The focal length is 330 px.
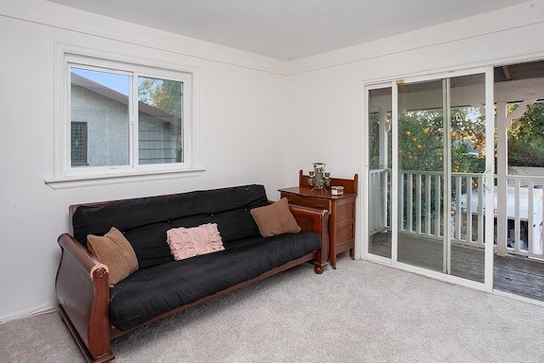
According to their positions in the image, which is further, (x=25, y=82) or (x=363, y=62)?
(x=363, y=62)

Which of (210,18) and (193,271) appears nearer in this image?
(193,271)

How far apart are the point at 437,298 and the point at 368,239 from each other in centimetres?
113

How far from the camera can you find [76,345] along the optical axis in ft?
7.34

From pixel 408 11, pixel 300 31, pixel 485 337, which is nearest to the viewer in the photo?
pixel 485 337

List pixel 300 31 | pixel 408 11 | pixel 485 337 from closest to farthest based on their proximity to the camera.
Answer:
1. pixel 485 337
2. pixel 408 11
3. pixel 300 31

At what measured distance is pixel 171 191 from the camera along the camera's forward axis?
3.44 m

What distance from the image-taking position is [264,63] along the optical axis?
4210mm

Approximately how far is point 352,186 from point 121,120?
2509mm

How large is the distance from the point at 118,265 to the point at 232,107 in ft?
7.33

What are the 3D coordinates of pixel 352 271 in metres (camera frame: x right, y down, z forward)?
(0.85, 0.95, 3.48)

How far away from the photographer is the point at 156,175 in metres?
3.32

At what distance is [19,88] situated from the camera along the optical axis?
8.41 feet

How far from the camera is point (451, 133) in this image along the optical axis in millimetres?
3164

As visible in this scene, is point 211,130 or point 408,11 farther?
point 211,130

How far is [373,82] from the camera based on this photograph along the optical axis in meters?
3.67

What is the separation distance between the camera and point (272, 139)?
4.38 meters

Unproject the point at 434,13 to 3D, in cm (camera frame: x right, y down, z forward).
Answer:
(141, -145, 286)

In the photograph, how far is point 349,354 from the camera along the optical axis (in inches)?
82.2

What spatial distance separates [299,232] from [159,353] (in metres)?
1.75

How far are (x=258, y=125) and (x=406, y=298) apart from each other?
2.56 meters

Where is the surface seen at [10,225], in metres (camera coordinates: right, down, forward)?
(-1.96, 0.33, 2.57)

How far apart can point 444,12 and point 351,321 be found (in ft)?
8.78
